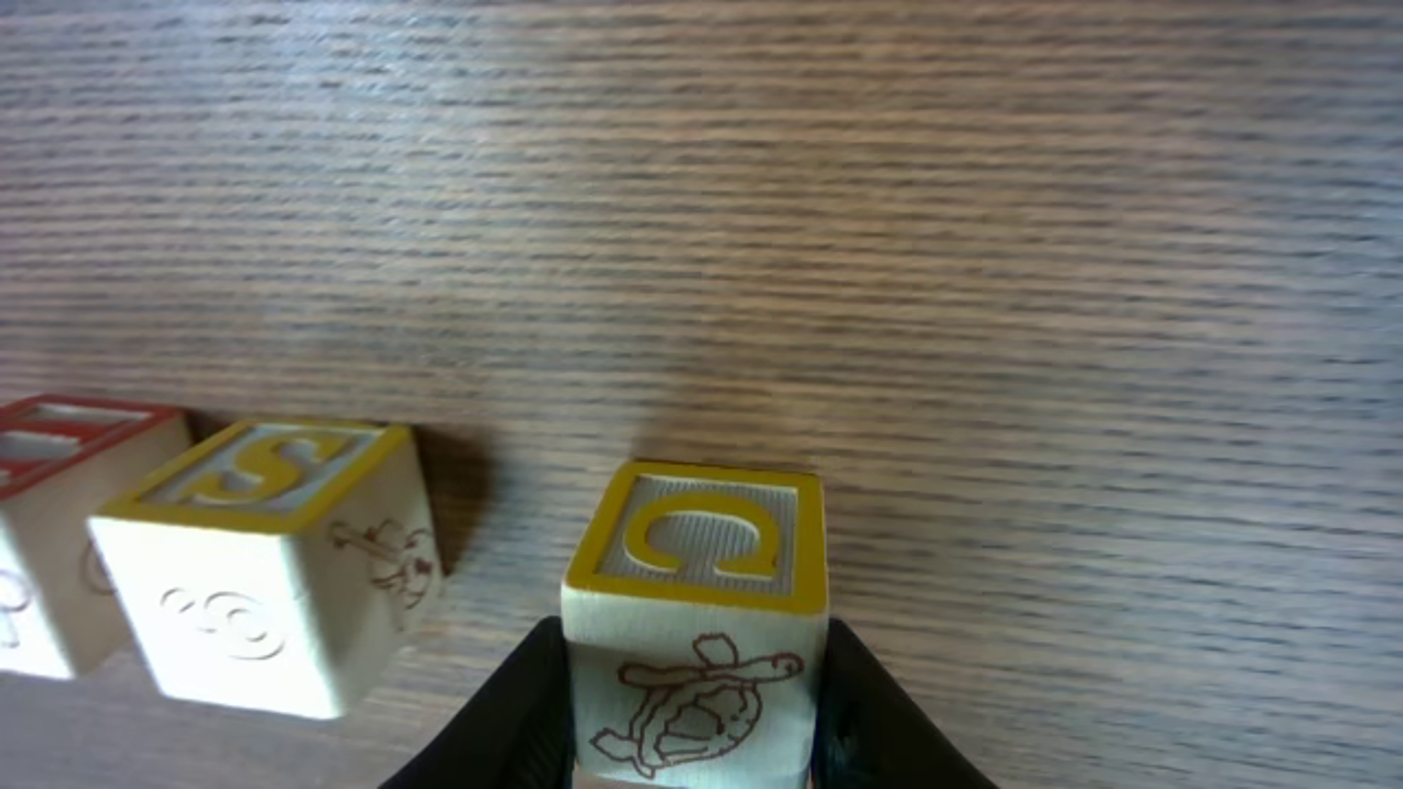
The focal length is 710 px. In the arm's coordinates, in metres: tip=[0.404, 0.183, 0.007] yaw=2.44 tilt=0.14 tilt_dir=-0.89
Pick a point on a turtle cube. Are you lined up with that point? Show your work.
Turtle cube: pixel (693, 588)
Going straight down, the gripper lands at: (693, 653)
Gap right in the image ≈ 0.002 m
Gap up in the image ≈ 0.019 m
Image right, in the arm's axes = (cos(yaw), sin(yaw)) = (cos(2.44), sin(2.44)) = (-0.764, 0.645)
Image up, in the arm's axes = (-sin(yaw), cos(yaw)) = (-0.645, -0.764)
Move = gap right × image right + gap up × image up = 0.002 × (-0.764, 0.645) + 0.019 × (-0.645, -0.764) = (-0.014, -0.013) m
Target = tip + move = (0.404, 0.183) + (-0.014, -0.013) = (0.390, 0.170) m
Distance to move = √((-0.014)² + (-0.013)²) = 0.019 m
Lined up (within 0.02 m)? 0.019 < 0.02, so yes
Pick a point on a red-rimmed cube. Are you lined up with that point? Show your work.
Red-rimmed cube: pixel (84, 446)
Going straight down, the gripper lands at: (693, 653)
Gap right in the image ≈ -0.090 m
Gap up in the image ≈ 0.022 m
Image right, in the arm's axes = (cos(yaw), sin(yaw)) = (cos(2.44), sin(2.44)) = (-0.764, 0.645)
Image up, in the arm's axes = (-sin(yaw), cos(yaw)) = (-0.645, -0.764)
Move = gap right × image right + gap up × image up = -0.090 × (-0.764, 0.645) + 0.022 × (-0.645, -0.764) = (0.055, -0.075) m
Target = tip + move = (0.404, 0.183) + (0.055, -0.075) = (0.459, 0.108) m
Distance to move = √(0.055² + (-0.075)²) = 0.093 m
Lined up (within 0.02 m)? 0.093 ≥ 0.02, so no
